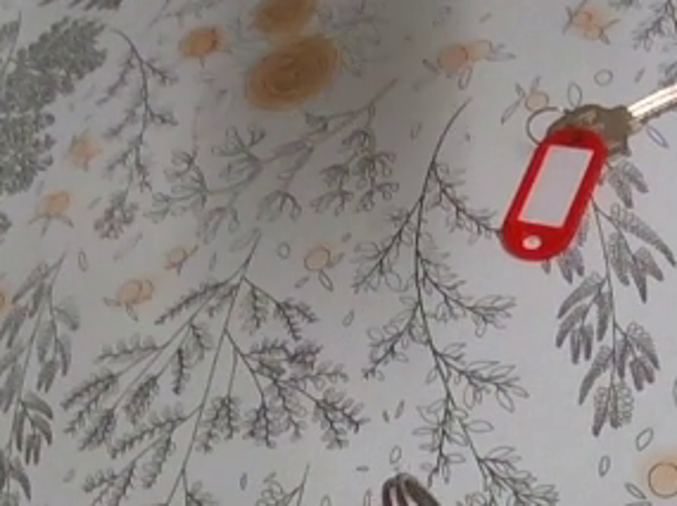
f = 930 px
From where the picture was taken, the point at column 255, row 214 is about 323 mm away.
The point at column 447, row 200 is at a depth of 296 mm.
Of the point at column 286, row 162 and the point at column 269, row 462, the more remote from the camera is the point at column 286, row 162.
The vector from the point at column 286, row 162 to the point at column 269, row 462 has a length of 118 mm.
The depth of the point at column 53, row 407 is 302 mm.
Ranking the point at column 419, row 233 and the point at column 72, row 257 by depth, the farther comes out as the point at column 72, row 257.
